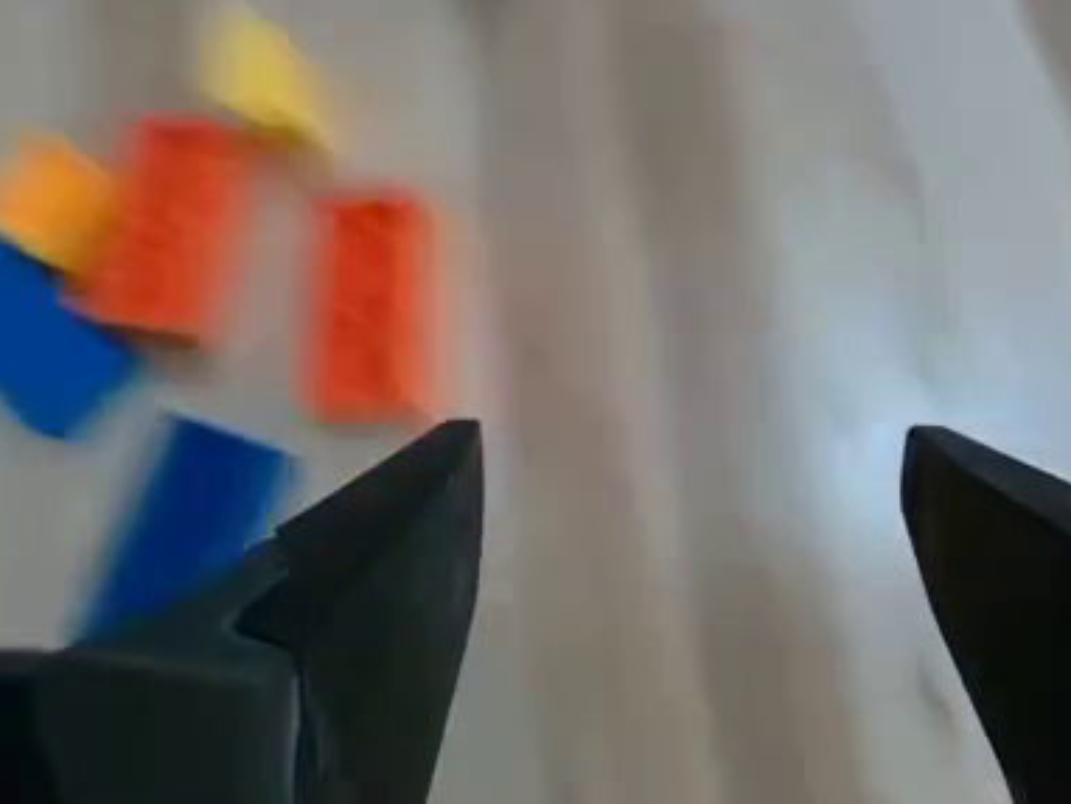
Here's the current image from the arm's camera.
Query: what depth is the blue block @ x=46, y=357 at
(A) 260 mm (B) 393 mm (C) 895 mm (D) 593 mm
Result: A
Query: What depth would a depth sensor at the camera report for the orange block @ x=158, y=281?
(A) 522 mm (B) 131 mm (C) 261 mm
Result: C
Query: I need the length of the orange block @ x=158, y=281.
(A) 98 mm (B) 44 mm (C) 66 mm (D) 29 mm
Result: C
